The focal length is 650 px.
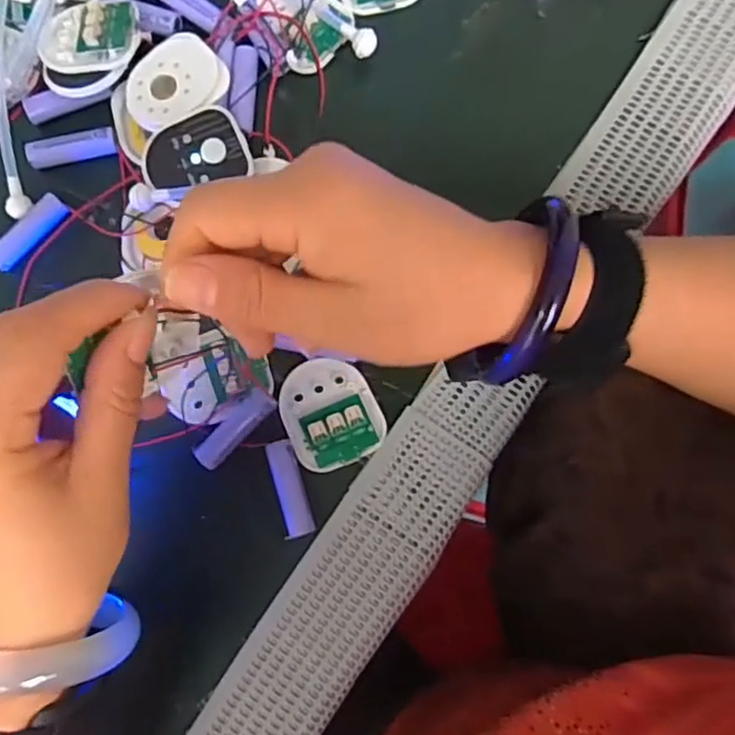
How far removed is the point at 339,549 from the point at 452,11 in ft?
1.049

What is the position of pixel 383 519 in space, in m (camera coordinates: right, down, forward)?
(0.008, 0.080, 0.332)

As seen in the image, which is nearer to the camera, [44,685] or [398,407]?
[44,685]

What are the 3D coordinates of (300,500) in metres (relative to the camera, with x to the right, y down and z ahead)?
(-0.035, 0.069, 0.326)

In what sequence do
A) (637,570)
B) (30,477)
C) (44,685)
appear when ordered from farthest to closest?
(637,570) → (44,685) → (30,477)

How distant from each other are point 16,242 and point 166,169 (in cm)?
9.4

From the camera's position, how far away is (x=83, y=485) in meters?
0.201

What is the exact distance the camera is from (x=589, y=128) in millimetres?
390

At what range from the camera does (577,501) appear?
1.182 ft

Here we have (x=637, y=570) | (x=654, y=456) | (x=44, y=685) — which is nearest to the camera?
(x=44, y=685)

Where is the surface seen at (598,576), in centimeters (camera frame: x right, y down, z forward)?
(13.4, 12.3, 37.6)

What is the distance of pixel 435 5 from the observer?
404 mm

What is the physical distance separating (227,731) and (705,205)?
3.968ft

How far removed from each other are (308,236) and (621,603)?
29.8 cm

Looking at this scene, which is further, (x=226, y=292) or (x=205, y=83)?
(x=205, y=83)

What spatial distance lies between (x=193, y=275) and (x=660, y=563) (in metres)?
0.292

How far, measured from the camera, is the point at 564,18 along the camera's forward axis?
0.405m

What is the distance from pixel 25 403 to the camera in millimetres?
188

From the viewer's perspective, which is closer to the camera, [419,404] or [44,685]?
[44,685]

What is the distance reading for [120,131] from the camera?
1.231ft

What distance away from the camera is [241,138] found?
0.363 m

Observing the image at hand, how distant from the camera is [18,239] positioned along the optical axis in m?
0.357

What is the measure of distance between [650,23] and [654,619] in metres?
0.344
